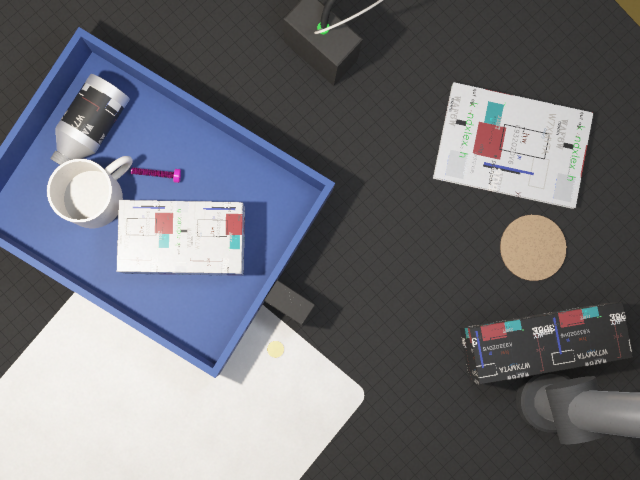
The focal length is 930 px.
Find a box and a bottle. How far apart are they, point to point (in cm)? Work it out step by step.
Box: pixel (289, 302), depth ≈ 122.3 cm
Bottle: pixel (88, 120), depth ≈ 124.2 cm
Offset across the image ≈ 36.1 cm
Depth offset = 124.2 - 122.3 = 1.9 cm
Distance = sqrt(offset across the image^2 + depth offset^2) = sqrt(36.1^2 + 1.9^2) = 36.1 cm
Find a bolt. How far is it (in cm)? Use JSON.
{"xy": [158, 173], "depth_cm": 128.8}
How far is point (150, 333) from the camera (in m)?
1.210
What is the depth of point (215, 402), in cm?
127.9
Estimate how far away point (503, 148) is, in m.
1.312
